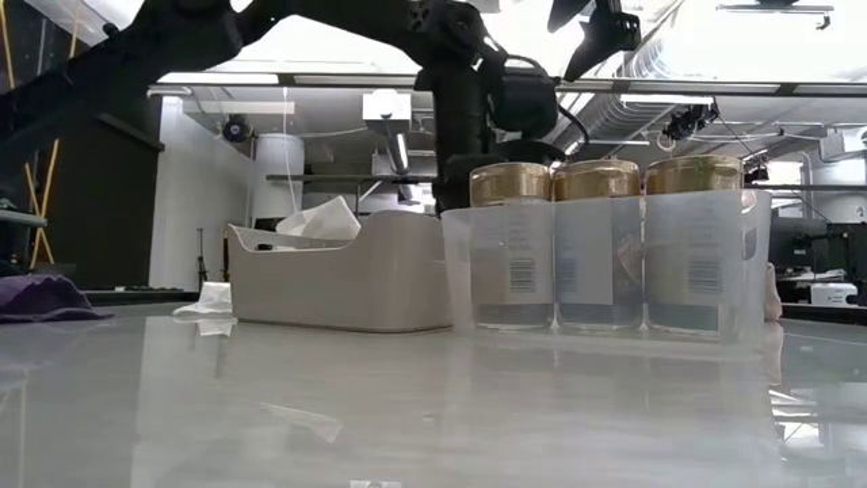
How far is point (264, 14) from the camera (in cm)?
46.9
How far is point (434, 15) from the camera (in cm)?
44.8
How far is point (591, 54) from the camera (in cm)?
45.8
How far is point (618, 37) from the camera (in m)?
0.45
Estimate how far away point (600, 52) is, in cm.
45.5
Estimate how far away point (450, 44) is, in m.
0.45
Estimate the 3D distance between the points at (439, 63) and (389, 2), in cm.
7.9
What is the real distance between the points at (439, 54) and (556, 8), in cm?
13.0
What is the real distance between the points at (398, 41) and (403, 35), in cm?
1.3
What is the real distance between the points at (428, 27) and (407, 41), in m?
0.03
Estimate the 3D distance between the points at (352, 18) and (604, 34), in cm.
26.1
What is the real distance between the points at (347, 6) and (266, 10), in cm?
9.5
